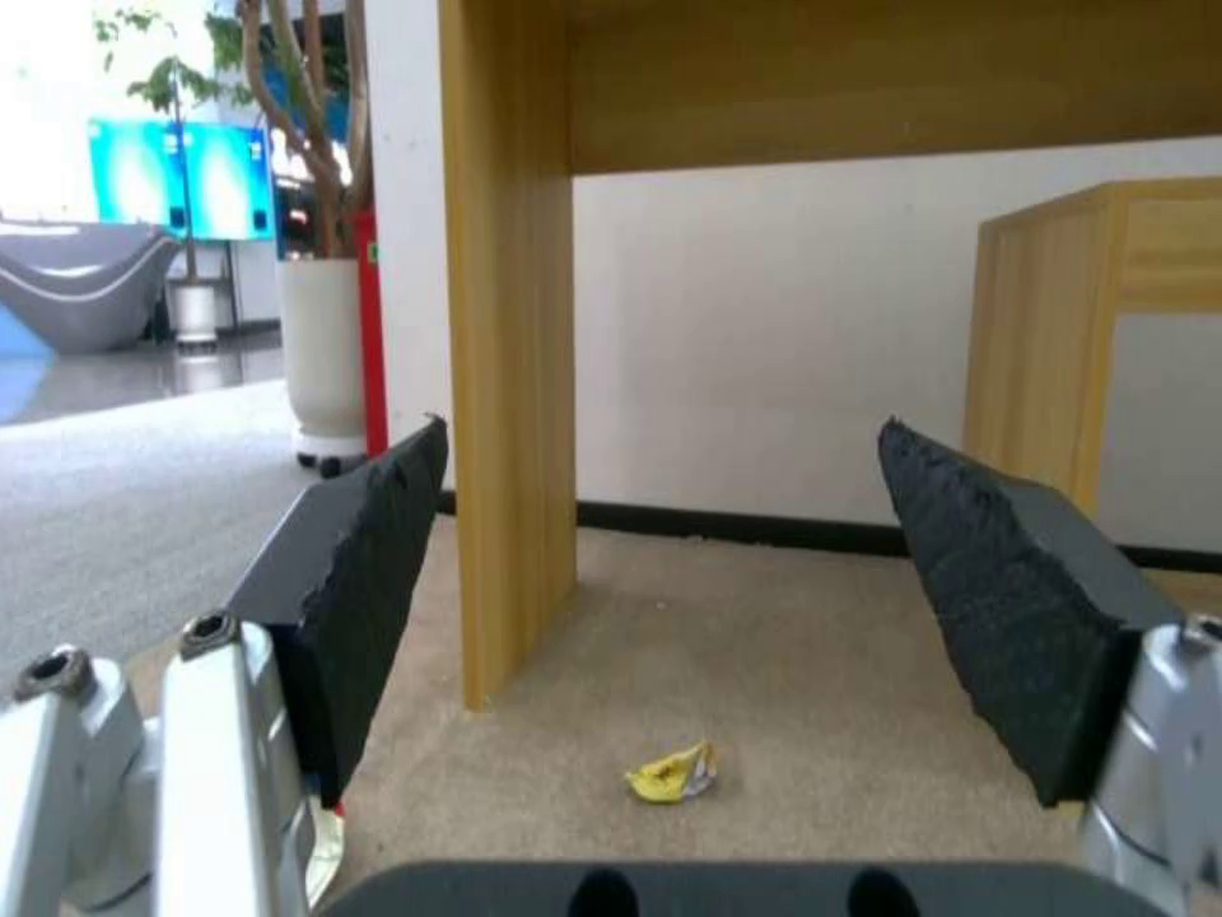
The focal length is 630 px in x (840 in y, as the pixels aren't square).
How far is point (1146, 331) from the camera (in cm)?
118.9
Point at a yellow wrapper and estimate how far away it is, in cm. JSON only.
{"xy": [671, 772], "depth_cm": 73.2}
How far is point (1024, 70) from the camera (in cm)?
91.3
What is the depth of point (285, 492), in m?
1.816
